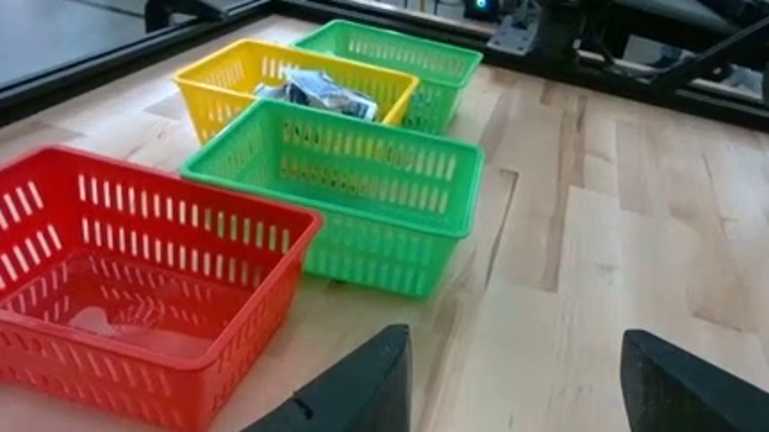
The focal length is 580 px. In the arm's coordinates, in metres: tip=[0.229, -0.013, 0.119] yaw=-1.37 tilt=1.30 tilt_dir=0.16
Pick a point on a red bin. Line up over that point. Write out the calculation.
Red bin: pixel (93, 284)
Spot straight below the gripper: below the picture
Gap right in the picture ≈ -0.197 m
Gap up in the picture ≈ 0.168 m
Picture right, in the arm's axes = (cos(yaw), sin(yaw)) = (cos(-1.37), sin(-1.37)) = (0.199, -0.980)
Picture up, in the arm's axes = (-sin(yaw), cos(yaw)) = (0.980, 0.199)
Move = gap right * picture right + gap up * picture up = -0.197 * (0.199, -0.980) + 0.168 * (0.980, 0.199) = (0.125, 0.226) m
Goal = tip + move = (0.229, -0.013) + (0.125, 0.226) = (0.354, 0.213) m
Distance to move = sqrt(0.125^2 + 0.226^2) = 0.258 m
Lined up before moving (within 0.02 m)? 0.258 >= 0.02, so no
